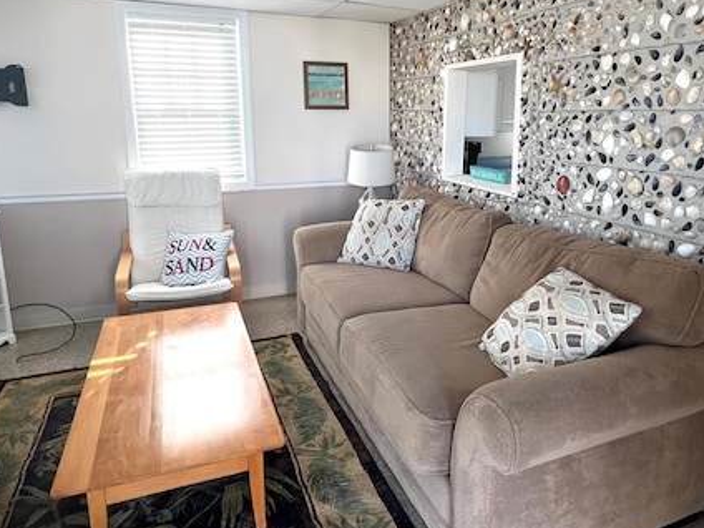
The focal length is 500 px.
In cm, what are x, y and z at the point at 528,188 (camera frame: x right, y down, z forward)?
(96, -41, 261)

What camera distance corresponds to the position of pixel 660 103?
1.82 metres

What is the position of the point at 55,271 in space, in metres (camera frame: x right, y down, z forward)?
(-2.00, 0.03, 3.60)

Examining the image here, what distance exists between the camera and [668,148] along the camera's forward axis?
71.3 inches

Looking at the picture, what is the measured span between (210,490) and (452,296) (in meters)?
1.39

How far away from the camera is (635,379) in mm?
1443

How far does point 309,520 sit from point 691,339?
145 centimetres

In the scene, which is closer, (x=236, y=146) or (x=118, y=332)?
(x=118, y=332)

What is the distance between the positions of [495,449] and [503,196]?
5.96 ft

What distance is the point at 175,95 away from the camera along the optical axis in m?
3.59

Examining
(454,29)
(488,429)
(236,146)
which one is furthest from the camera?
(236,146)

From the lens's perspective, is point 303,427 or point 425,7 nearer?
point 303,427

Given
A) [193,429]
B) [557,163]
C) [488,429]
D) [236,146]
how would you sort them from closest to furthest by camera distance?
[488,429], [193,429], [557,163], [236,146]

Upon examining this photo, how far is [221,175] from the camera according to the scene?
385 cm

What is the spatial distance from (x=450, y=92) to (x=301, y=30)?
1.31 metres

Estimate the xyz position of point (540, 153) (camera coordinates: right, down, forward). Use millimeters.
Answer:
(977, -572, 2484)

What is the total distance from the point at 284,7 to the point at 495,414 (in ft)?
10.2

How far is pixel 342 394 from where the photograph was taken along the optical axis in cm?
261

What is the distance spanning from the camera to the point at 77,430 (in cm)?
178

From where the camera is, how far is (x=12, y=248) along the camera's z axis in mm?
3485

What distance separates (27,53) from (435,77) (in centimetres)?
262

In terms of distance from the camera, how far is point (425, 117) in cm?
358
